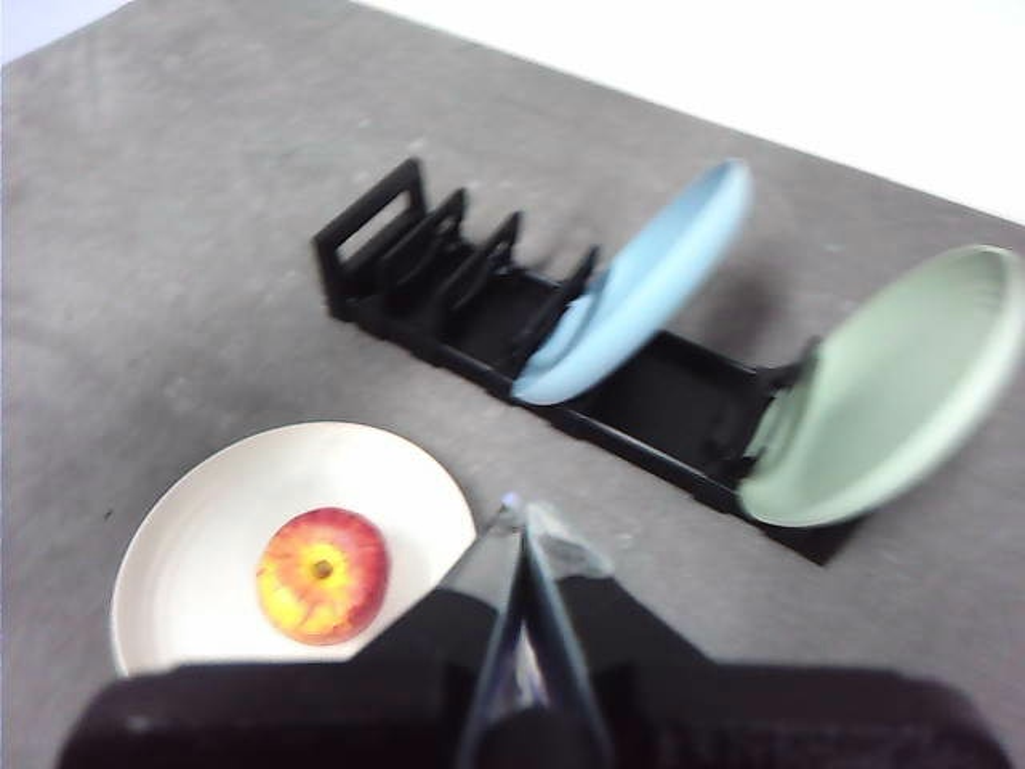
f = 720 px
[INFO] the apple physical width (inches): 2.6
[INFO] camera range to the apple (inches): 14.9
